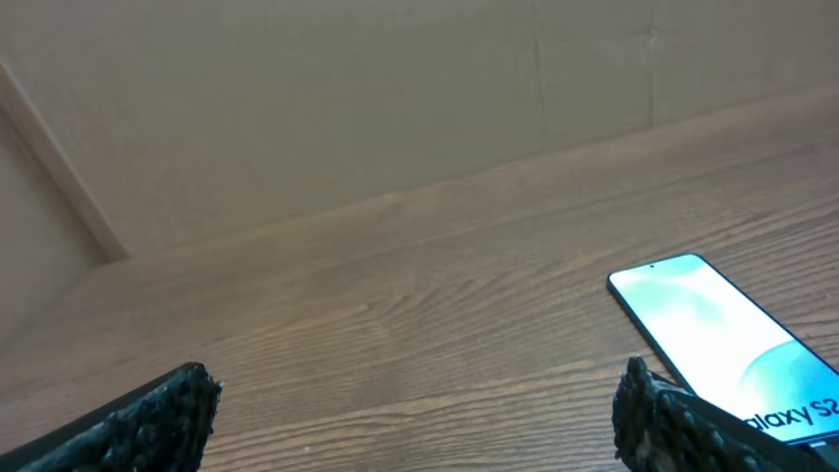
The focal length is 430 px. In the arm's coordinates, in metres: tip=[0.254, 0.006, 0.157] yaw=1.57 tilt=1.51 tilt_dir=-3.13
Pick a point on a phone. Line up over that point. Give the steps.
Phone: pixel (736, 358)
Where the gripper would land: below the image
Error right in the image: about 0.162 m
Error up in the image: about 0.123 m
Image right, in the arm's axes = (cos(yaw), sin(yaw)) = (cos(1.57), sin(1.57)) = (0.001, 1.000)
Image up, in the arm's axes = (-sin(yaw), cos(yaw)) = (-1.000, 0.001)
Move = error right * image right + error up * image up = 0.162 * (0.001, 1.000) + 0.123 * (-1.000, 0.001) = (-0.123, 0.162) m
Target = tip + move = (0.254, 0.006) + (-0.123, 0.162) = (0.131, 0.168) m
Distance to move = sqrt((-0.123)^2 + 0.162^2) = 0.203 m
Already lined up (within 0.02 m)? 0.203 >= 0.02, so no
